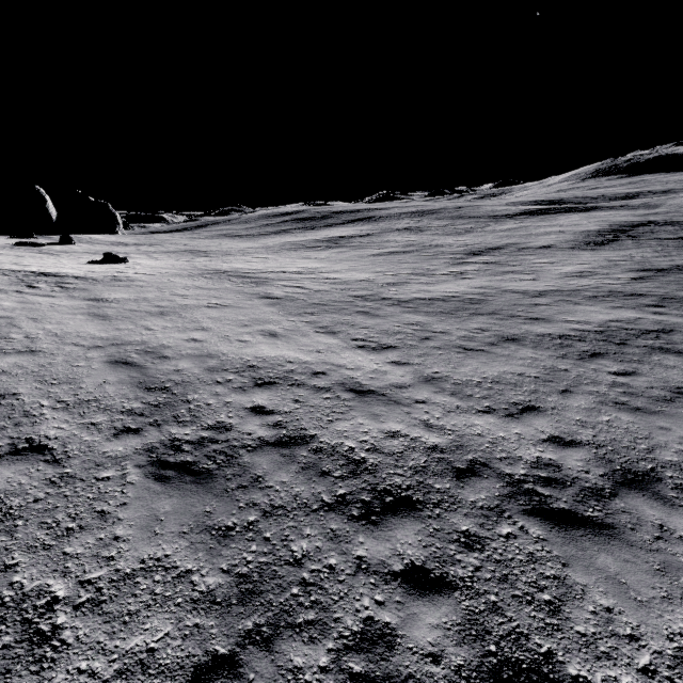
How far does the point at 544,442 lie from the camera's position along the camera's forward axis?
6500 millimetres

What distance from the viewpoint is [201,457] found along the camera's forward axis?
5668 millimetres

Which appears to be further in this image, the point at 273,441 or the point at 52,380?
the point at 52,380

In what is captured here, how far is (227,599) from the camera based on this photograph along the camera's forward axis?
3807mm

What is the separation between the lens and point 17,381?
23.4 ft

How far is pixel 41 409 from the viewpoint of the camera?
6391 millimetres

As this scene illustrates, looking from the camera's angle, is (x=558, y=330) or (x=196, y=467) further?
(x=558, y=330)

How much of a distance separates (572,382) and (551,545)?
16.8ft

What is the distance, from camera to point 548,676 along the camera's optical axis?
10.8 feet

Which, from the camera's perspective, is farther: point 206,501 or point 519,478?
point 519,478

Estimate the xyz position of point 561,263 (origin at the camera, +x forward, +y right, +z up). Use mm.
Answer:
(21250, 13713, 4881)

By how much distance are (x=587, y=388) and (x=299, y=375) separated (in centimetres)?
692

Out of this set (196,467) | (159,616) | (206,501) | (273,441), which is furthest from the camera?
(273,441)

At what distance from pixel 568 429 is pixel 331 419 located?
4.74m

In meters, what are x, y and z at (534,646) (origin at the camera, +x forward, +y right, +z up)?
(3.53, 1.99, -3.15)

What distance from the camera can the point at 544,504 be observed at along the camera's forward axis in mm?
5176

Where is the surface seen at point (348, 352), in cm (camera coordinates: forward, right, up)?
(994, 20, -33)

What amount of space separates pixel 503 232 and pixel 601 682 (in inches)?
1524

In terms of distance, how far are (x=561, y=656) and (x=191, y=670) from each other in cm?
365

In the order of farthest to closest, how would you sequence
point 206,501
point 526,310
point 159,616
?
1. point 526,310
2. point 206,501
3. point 159,616

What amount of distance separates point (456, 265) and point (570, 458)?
18827 millimetres

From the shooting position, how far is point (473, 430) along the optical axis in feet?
22.1

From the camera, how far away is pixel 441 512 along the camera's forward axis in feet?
16.3
